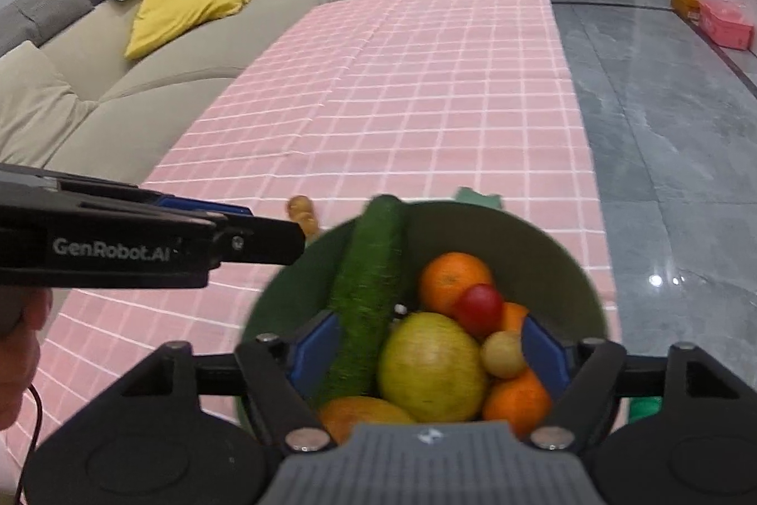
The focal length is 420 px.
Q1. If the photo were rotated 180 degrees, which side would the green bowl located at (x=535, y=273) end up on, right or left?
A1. left

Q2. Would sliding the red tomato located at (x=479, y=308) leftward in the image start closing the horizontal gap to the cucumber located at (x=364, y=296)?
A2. yes

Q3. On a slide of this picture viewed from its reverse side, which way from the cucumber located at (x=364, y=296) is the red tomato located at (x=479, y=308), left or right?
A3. left

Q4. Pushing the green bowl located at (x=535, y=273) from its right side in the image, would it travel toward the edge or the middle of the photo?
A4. the middle

